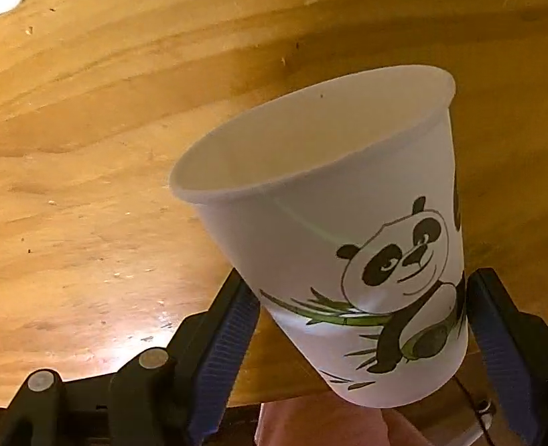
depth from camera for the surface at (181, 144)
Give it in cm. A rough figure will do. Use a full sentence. The distance from the camera to the surface at (181, 144) comes out to 17 cm.
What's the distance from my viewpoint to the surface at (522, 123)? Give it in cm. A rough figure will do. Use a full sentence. Along the camera's viewing axis, the surface at (522, 123) is 16 cm out.
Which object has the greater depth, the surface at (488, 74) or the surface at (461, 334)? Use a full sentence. Checking the surface at (488, 74) against the surface at (461, 334), the farther from the camera turns out to be the surface at (488, 74).
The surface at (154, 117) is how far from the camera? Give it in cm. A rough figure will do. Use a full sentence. The camera is separated from the surface at (154, 117) by 17 cm.
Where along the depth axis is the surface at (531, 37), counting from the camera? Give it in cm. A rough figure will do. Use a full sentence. The range from the camera to the surface at (531, 37) is 15 cm.
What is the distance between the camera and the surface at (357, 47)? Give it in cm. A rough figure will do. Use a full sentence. Relative to the camera, the surface at (357, 47) sits at a depth of 16 cm.
